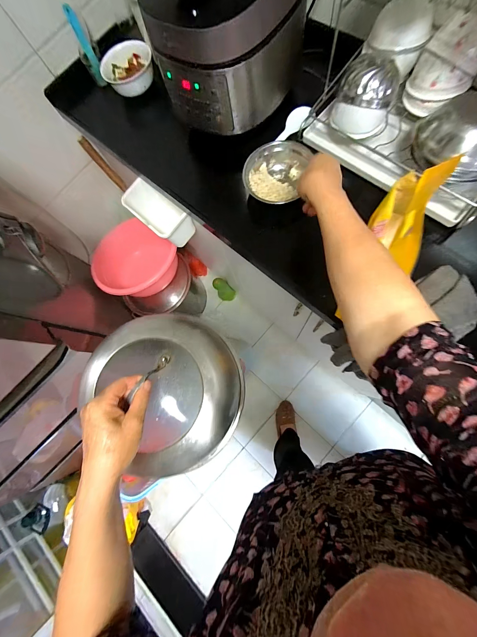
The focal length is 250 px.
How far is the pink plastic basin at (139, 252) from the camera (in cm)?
102.9
